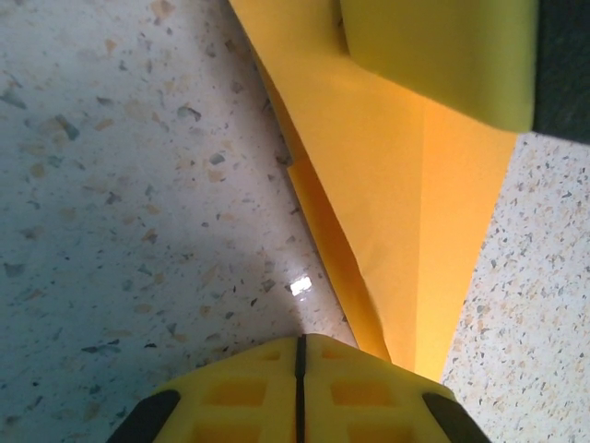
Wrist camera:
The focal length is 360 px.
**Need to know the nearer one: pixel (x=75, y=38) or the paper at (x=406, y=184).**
Of the two, pixel (x=75, y=38) and the paper at (x=406, y=184), the one nearest the camera is pixel (x=75, y=38).

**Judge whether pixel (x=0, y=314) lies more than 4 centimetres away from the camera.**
yes

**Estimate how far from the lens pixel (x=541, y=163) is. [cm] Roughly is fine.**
The estimated depth of pixel (x=541, y=163) from the camera is 12 centimetres.

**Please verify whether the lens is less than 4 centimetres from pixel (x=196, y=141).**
no

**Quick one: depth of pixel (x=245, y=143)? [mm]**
Seen from the camera, pixel (x=245, y=143) lies at a depth of 78 millimetres.

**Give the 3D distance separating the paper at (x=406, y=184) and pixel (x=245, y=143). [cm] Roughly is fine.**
The direct distance between the paper at (x=406, y=184) and pixel (x=245, y=143) works out to 4 centimetres.

